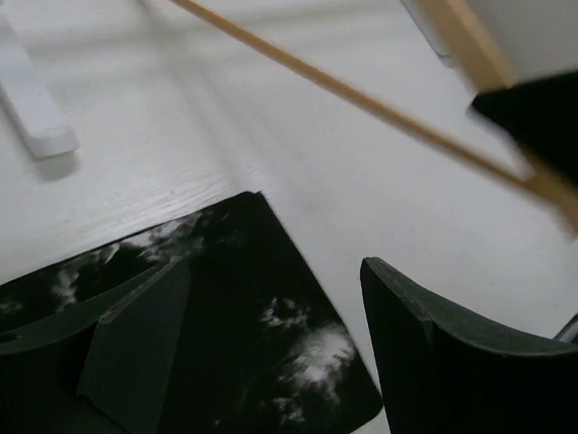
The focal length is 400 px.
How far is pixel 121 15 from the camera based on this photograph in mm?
380

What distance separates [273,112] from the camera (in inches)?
15.93

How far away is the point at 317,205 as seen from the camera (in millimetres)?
383

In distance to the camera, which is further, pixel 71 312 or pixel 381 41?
pixel 381 41

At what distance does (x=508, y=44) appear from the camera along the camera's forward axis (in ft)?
1.925

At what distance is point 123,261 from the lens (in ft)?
0.875

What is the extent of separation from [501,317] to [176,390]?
1.105 ft

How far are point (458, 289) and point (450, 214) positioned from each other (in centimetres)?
8.6

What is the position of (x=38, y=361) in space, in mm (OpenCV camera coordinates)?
(-39, 23, 61)

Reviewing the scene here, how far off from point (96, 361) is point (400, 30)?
56.8 centimetres

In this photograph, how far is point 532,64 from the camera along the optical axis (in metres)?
0.573

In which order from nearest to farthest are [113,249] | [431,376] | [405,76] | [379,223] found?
[431,376]
[113,249]
[379,223]
[405,76]

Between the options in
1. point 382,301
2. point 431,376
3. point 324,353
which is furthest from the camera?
point 324,353

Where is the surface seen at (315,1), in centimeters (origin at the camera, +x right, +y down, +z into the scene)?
(3.4, -26.9, 49.5)

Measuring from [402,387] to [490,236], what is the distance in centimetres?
41.0

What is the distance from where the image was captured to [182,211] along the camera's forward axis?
33.0 centimetres

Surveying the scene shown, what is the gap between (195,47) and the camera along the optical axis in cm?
39.8

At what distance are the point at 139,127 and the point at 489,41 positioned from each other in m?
0.272

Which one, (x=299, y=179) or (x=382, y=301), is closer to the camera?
(x=382, y=301)

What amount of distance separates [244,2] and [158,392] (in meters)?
0.445

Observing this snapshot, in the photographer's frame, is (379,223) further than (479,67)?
Yes

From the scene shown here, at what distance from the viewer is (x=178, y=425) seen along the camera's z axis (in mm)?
249

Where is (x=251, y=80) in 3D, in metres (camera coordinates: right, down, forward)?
(-0.038, -0.141, 0.410)
